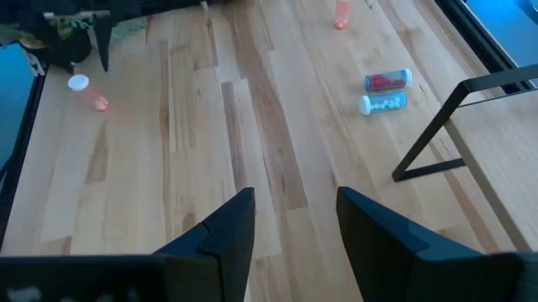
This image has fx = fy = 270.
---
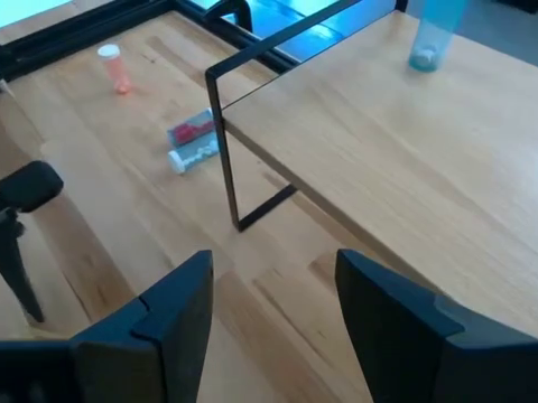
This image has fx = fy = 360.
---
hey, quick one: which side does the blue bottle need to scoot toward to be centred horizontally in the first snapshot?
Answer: left
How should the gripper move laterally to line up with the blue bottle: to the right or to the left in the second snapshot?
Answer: right
